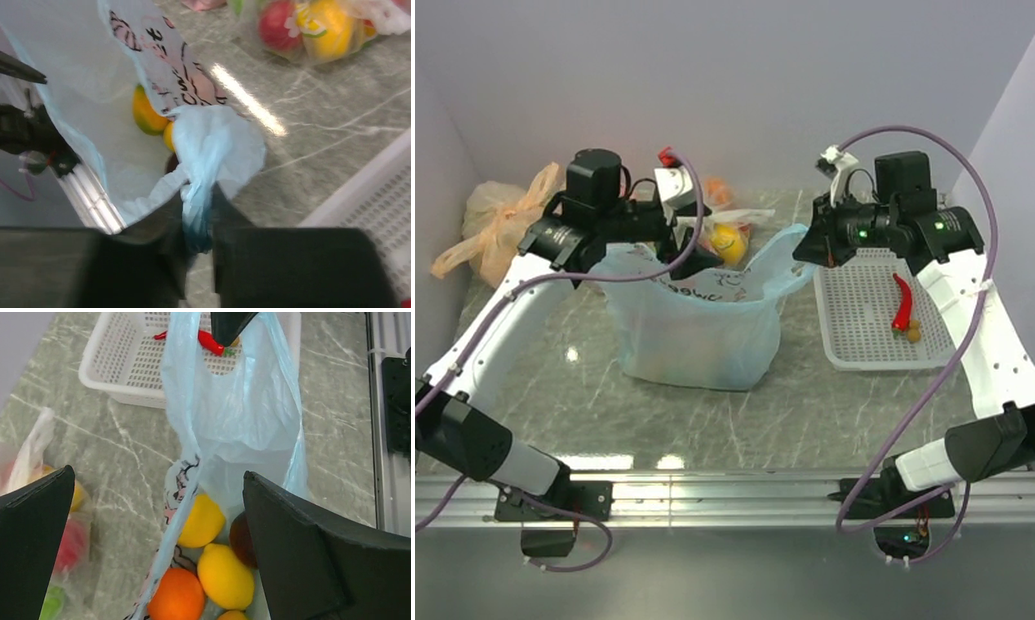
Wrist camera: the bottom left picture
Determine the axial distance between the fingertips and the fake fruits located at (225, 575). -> The fake fruits located at (225, 575): 2.5 cm.
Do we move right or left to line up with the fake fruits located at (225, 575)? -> Right, that's it.
